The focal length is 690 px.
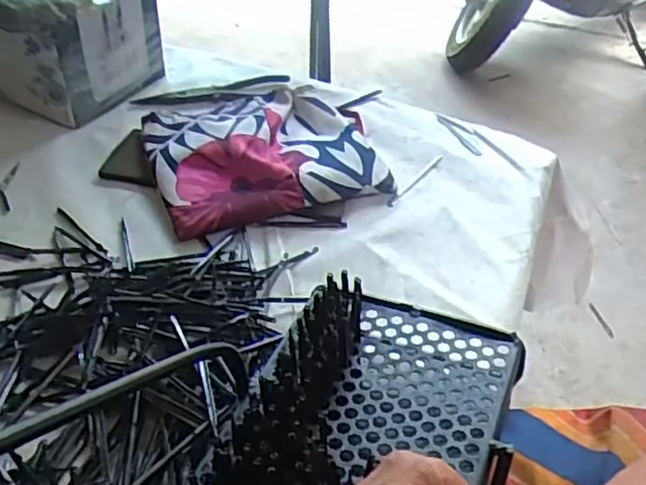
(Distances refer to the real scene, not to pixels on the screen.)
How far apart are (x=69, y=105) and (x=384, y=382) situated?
0.561 m

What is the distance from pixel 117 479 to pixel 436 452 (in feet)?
0.668

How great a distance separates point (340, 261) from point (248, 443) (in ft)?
0.996

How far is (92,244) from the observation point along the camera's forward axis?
63.4 centimetres

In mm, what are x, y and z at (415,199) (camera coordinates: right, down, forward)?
(95, -45, 712)

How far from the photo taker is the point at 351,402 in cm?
40.8

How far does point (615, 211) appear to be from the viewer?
1.688 meters

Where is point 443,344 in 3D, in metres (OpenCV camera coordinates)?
(0.077, 0.065, 0.444)

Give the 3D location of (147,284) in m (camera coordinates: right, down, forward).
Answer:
(-0.146, 0.035, 0.574)

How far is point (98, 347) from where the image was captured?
0.531m

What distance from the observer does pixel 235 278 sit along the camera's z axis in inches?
23.41

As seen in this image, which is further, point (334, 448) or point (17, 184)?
point (17, 184)

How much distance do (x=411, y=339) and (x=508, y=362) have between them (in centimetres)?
6.3

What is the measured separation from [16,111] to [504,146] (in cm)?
58.5

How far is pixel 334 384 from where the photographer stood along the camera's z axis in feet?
1.377

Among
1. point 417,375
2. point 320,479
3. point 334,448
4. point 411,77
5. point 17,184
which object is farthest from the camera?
point 411,77

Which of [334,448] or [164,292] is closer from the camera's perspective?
[334,448]

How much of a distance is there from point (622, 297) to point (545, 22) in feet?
5.309

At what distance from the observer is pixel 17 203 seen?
27.15 inches

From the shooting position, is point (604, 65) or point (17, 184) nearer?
point (17, 184)

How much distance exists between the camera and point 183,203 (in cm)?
66.2

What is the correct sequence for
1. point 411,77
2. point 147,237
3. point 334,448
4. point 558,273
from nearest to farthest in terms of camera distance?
1. point 334,448
2. point 147,237
3. point 558,273
4. point 411,77

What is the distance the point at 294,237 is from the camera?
0.658 meters
